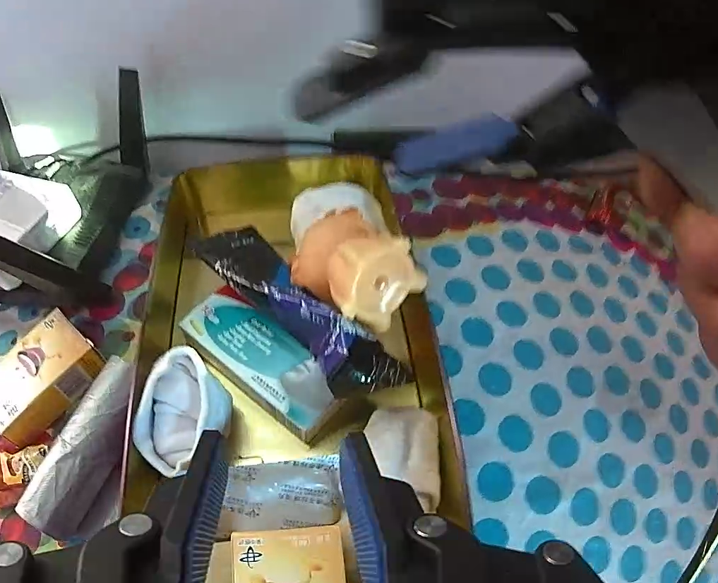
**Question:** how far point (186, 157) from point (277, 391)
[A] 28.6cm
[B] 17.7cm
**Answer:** A

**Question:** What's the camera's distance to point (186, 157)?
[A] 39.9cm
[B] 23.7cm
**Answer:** A

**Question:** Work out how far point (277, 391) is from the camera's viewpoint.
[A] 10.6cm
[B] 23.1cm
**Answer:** B

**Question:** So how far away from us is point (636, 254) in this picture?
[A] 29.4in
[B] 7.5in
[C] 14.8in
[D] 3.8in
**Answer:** C

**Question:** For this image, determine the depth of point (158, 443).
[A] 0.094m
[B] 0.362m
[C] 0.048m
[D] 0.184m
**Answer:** D

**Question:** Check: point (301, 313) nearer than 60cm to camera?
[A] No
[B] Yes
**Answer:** B

